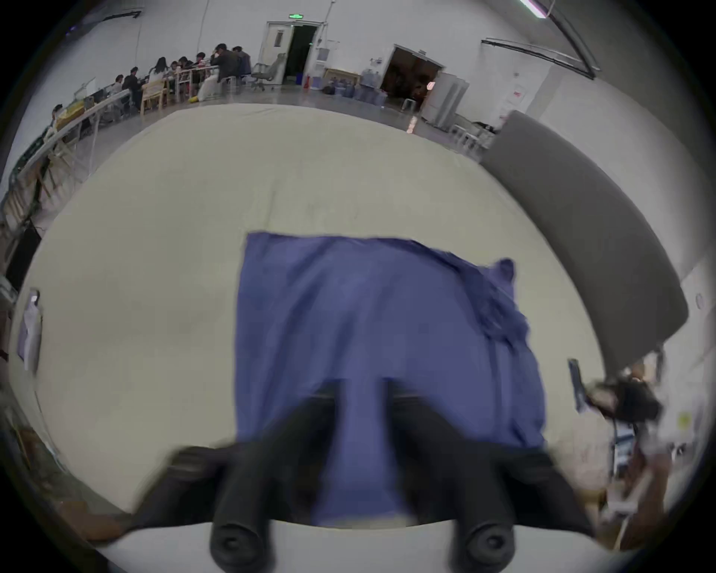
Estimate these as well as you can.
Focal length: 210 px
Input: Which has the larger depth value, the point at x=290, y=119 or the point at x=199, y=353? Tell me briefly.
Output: The point at x=290, y=119 is farther.
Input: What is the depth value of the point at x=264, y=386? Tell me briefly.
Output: About 7.5 inches from the camera.
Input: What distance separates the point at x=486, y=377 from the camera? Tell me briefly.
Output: Estimated at 10.6 inches.
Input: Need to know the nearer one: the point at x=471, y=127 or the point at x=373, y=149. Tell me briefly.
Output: The point at x=373, y=149, by the look of it.
